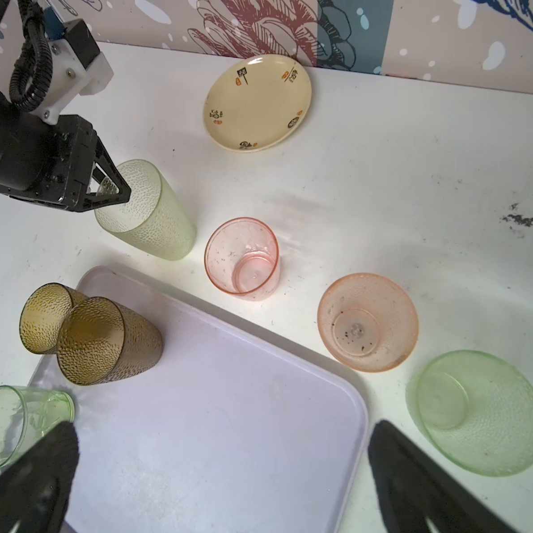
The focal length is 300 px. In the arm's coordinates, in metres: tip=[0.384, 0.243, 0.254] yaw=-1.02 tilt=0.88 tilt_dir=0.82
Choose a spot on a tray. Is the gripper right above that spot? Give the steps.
Tray: at (224, 442)
Where the gripper would land: (295, 406)
Offset right in the picture ≈ -0.077 m
Offset up in the picture ≈ -0.034 m
Picture right, in the arm's axes = (cos(yaw), sin(yaw)) = (cos(-1.02), sin(-1.02)) = (0.523, -0.852)
Picture up, in the arm's axes = (-sin(yaw), cos(yaw)) = (0.852, 0.523)
Move = offset right × picture right + offset up × picture up = -0.077 × (0.523, -0.852) + (-0.034) × (0.852, 0.523) = (-0.069, 0.048) m
Goal = tip + move = (0.384, 0.243) + (-0.069, 0.048) = (0.315, 0.291) m
Length of the move = √((-0.069)² + 0.048²) = 0.084 m
Lined up (within 0.02 m)? 0.084 ≥ 0.02, so no
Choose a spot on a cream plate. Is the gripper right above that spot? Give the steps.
Cream plate: at (257, 103)
Where the gripper would land: (295, 406)
Offset right in the picture ≈ -0.023 m
Offset up in the picture ≈ 0.371 m
Picture right, in the arm's axes = (cos(yaw), sin(yaw)) = (cos(-1.02), sin(-1.02)) = (0.523, -0.852)
Picture up, in the arm's axes = (-sin(yaw), cos(yaw)) = (0.852, 0.523)
Move = offset right × picture right + offset up × picture up = -0.023 × (0.523, -0.852) + 0.371 × (0.852, 0.523) = (0.304, 0.214) m
Goal = tip + move = (0.384, 0.243) + (0.304, 0.214) = (0.688, 0.457) m
Length of the move = √(0.304² + 0.214²) = 0.372 m
Lined up (within 0.02 m)? 0.372 ≥ 0.02, so no
